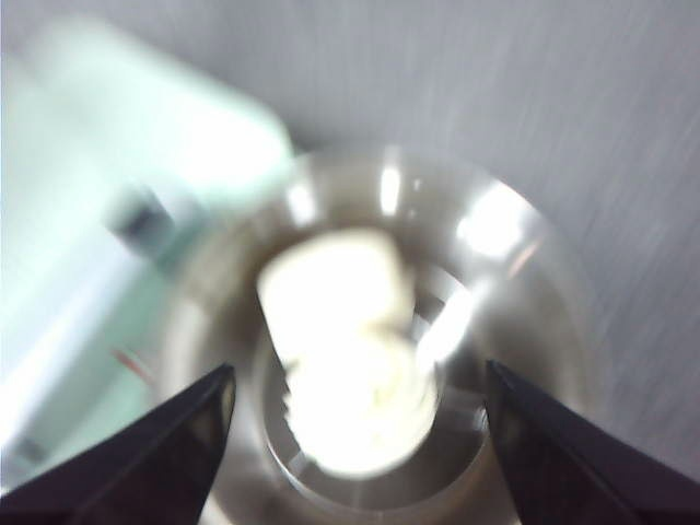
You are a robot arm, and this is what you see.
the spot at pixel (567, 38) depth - 39.2 cm
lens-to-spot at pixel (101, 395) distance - 22.0 cm
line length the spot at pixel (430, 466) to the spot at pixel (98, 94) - 25.6 cm
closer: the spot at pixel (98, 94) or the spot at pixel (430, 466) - the spot at pixel (430, 466)
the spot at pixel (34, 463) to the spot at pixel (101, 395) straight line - 3.5 cm
